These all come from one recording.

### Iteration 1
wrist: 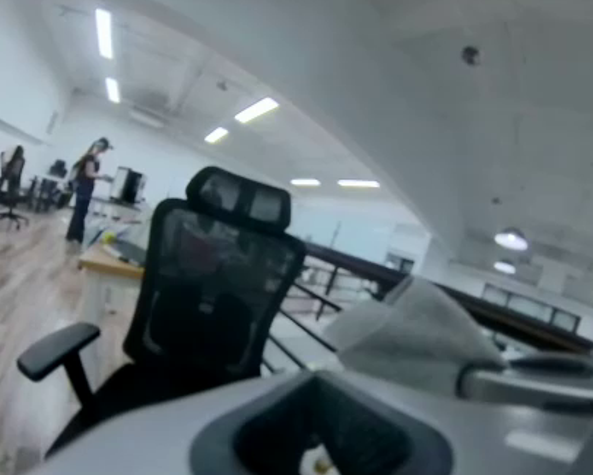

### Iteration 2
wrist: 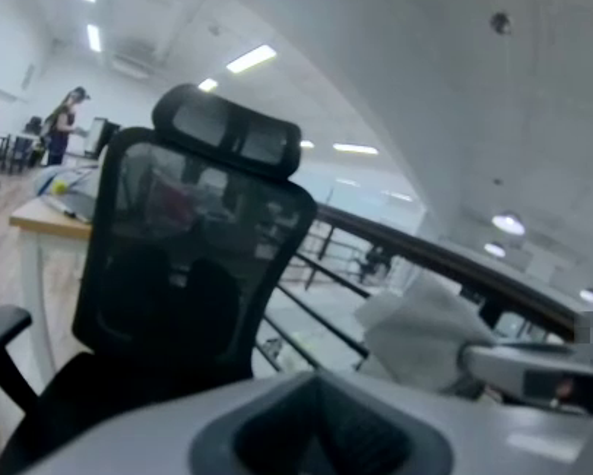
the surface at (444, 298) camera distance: 0.14 m.
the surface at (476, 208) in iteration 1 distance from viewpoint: 3.73 m.
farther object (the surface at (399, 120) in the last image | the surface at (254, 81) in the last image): The surface at (254, 81) in the last image.
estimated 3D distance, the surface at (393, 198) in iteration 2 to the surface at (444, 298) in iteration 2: 5.51 m.
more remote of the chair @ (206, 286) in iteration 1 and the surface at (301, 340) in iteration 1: The surface at (301, 340) in iteration 1.
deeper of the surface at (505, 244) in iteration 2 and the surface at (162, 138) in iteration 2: The surface at (505, 244) in iteration 2.
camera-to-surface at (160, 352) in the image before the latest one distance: 0.58 m.
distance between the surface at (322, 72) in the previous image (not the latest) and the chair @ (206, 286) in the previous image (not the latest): 1.98 m.
